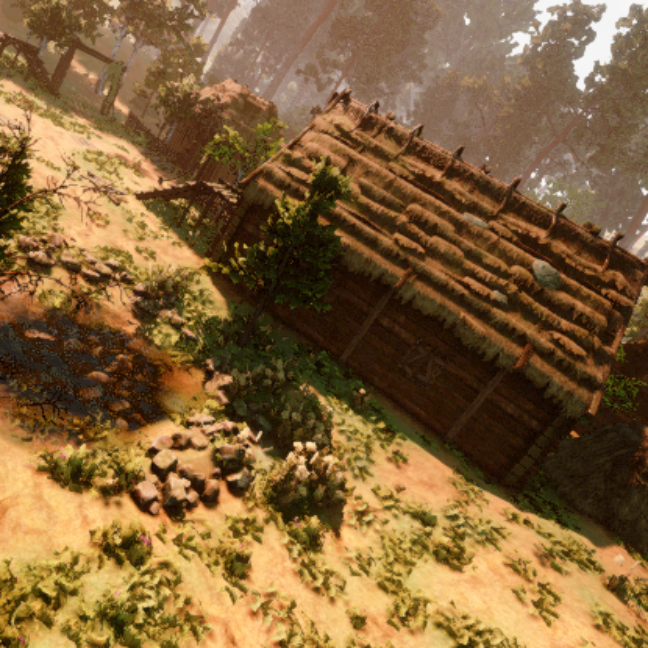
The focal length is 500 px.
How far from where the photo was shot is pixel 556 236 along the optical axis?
59.3ft

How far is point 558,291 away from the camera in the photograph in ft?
55.3

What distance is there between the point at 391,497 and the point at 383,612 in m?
3.22

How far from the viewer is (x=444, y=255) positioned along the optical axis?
55.0ft

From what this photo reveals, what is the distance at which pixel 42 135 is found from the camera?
64.7 ft

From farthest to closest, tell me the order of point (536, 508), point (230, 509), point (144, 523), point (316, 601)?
point (536, 508) → point (230, 509) → point (316, 601) → point (144, 523)

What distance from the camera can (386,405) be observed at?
16564 millimetres

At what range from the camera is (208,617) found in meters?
7.84

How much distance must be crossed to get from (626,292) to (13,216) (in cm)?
1796

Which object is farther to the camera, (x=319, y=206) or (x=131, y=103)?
(x=131, y=103)

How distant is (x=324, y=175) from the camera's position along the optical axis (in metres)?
13.9

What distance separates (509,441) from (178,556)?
36.8ft

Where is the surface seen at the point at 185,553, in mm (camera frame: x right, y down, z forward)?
(-2370, 3786, 8605)

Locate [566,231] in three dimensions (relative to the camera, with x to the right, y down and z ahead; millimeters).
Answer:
(8153, -3277, 18172)

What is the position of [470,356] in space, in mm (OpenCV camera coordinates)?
(4361, 894, 16276)

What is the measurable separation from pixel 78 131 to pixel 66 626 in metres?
23.6

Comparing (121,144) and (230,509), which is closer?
(230,509)

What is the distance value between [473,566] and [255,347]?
8084 millimetres

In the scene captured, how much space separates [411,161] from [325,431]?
10.4 metres

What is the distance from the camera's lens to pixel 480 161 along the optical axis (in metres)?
69.9

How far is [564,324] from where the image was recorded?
53.5 feet

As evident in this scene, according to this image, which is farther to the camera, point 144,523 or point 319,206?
point 319,206

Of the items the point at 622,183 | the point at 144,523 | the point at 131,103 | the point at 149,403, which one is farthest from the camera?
the point at 622,183
